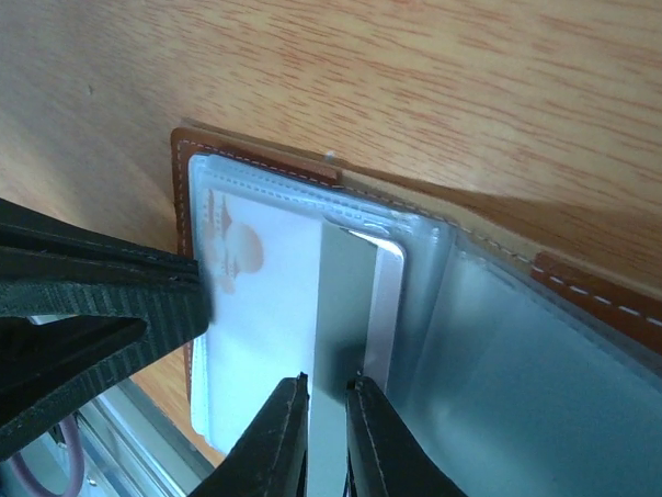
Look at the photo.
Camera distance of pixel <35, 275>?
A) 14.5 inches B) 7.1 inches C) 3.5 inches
C) 3.5 inches

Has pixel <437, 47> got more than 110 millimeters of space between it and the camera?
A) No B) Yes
A) No

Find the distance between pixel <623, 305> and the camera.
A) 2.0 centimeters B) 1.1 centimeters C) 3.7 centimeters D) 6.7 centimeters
D) 6.7 centimeters

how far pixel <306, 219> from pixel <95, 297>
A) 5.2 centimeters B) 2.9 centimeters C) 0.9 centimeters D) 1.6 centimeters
A) 5.2 centimeters

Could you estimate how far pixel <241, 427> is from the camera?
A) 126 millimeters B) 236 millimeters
A) 126 millimeters

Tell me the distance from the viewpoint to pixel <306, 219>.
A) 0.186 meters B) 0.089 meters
B) 0.089 meters

